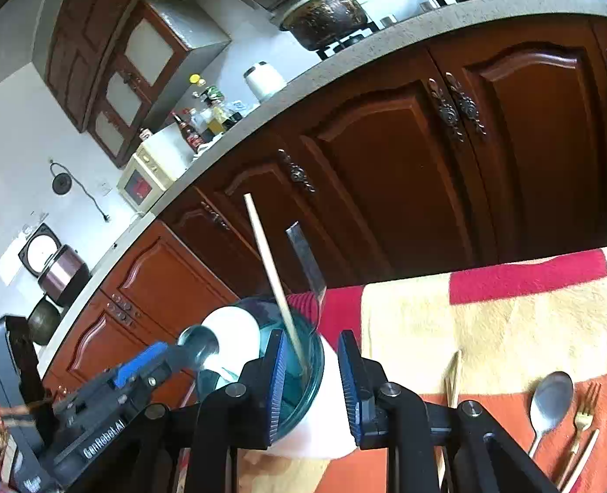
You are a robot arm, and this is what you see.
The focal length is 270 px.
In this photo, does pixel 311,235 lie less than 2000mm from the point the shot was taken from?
Yes
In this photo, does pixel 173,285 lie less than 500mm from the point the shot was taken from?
No
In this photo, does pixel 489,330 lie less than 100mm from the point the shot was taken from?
No
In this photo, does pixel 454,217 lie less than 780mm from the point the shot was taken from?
Yes
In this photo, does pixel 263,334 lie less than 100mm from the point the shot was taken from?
No
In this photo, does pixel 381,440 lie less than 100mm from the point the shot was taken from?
Yes
